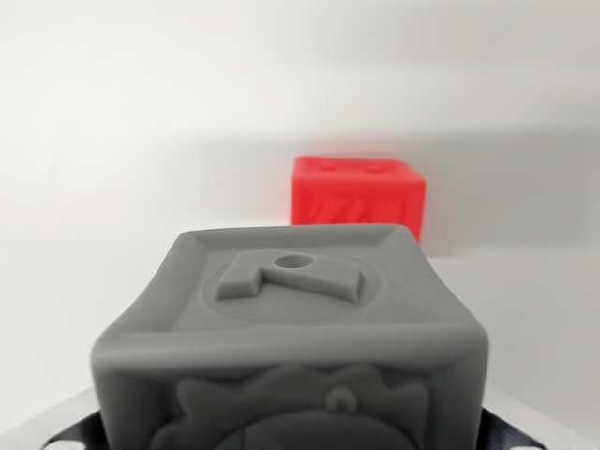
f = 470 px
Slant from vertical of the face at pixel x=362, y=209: 87 deg
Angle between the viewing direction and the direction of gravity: 16 deg
